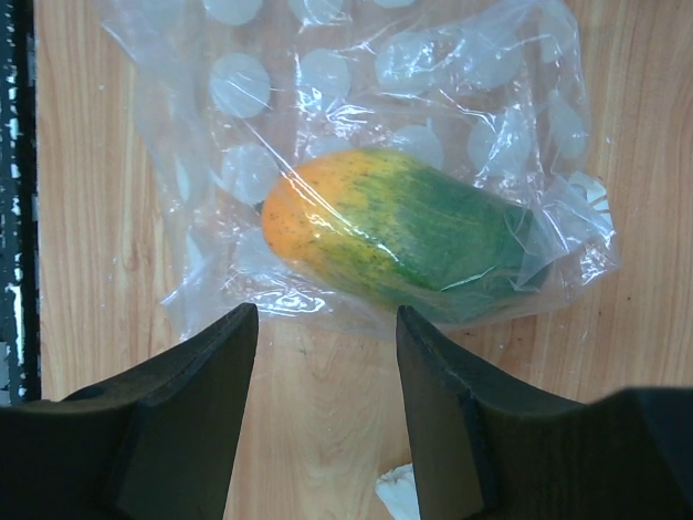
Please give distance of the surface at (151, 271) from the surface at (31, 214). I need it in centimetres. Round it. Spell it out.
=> Eight centimetres.
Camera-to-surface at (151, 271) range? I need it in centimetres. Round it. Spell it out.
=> Twenty-three centimetres.
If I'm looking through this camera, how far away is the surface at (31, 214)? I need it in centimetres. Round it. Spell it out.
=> Twenty-four centimetres.
